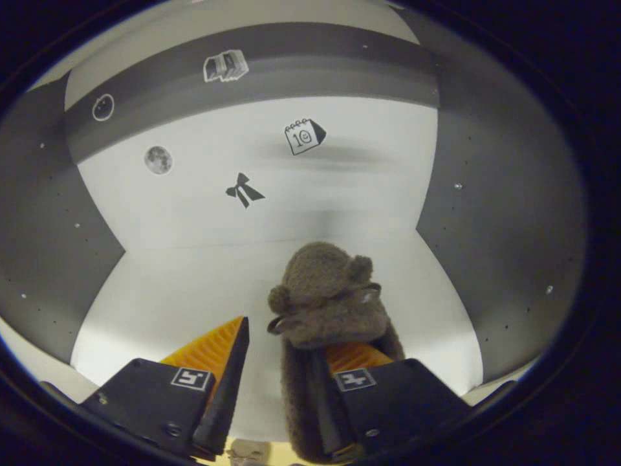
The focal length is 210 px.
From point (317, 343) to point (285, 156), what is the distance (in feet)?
0.645

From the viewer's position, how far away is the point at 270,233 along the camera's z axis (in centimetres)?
27.7

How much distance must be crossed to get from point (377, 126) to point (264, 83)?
127mm

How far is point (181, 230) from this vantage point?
0.829ft

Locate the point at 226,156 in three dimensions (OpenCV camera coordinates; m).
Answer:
(-0.088, -0.095, 0.196)

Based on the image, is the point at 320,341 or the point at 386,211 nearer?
the point at 320,341

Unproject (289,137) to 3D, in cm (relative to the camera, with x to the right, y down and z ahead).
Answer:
(-1.8, -11.2, 19.3)

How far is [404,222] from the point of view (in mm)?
288

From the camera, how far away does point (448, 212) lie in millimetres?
209

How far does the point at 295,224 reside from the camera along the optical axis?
0.271 meters

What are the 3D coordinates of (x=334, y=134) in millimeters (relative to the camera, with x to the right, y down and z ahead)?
(29, -117, 195)

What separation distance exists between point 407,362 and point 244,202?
0.238 m

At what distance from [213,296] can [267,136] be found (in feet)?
0.707

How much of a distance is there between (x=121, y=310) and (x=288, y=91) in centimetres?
37.0

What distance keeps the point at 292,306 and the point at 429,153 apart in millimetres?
253

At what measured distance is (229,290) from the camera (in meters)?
0.226

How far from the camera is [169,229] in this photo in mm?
249

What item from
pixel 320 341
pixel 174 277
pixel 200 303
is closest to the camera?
pixel 320 341

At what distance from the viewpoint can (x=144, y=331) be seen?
15.8cm

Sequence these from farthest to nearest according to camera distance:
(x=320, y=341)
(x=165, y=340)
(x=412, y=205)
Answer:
(x=412, y=205)
(x=165, y=340)
(x=320, y=341)

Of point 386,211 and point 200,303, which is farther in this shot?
point 386,211

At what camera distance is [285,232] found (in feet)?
0.913

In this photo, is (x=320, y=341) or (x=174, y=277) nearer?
(x=320, y=341)
